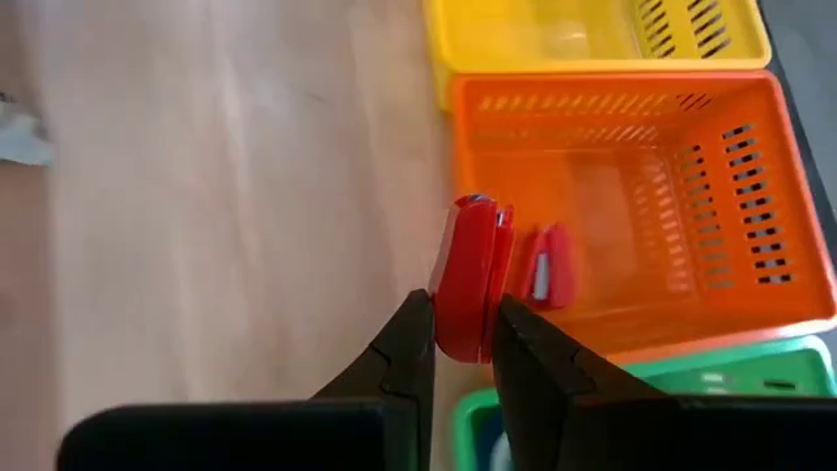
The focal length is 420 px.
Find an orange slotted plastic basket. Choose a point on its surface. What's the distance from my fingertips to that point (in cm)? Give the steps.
Where the fingertips would meet: at (468, 308), depth ≈ 10.9 cm
Orange slotted plastic basket: at (646, 158), depth ≈ 23.1 cm
Forward = object depth - fingertip depth = 23.1 - 10.9 = 12.2 cm
Right of the fingertips ≈ 10.9 cm
Down from the fingertips ≈ -6.1 cm
Distance = sqrt(forward^2 + right^2 + down^2) = sqrt(12.2^2 + 10.9^2 + (-6.1)^2) = 17.5 cm
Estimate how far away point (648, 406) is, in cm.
4.2
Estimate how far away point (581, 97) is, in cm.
17.9
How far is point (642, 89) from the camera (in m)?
0.18
